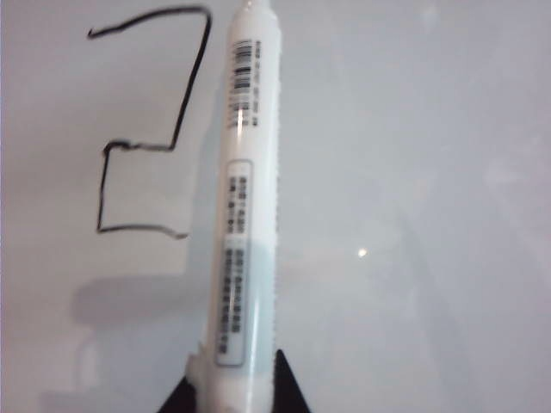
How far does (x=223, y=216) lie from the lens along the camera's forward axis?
0.297ft

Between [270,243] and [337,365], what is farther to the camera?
[337,365]

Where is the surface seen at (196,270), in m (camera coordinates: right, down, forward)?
(-0.049, 0.038, 0.230)

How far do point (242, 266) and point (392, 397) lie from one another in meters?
0.20

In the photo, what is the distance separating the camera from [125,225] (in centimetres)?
22.6

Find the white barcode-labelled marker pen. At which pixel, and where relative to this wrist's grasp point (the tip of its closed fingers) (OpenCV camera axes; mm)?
(246, 206), offset (1, -37, -5)

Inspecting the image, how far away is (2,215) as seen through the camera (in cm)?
24.7

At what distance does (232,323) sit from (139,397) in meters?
0.25

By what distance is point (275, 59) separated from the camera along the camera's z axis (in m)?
0.10

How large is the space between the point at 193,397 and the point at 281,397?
0.02m

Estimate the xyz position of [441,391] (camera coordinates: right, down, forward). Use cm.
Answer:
(9.4, 10.9, 23.1)

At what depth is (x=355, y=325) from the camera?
22.6cm

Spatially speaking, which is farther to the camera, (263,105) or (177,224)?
(177,224)

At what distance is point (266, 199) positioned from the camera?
93 millimetres

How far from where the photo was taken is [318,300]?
0.735 ft

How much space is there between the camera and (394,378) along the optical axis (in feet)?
0.76
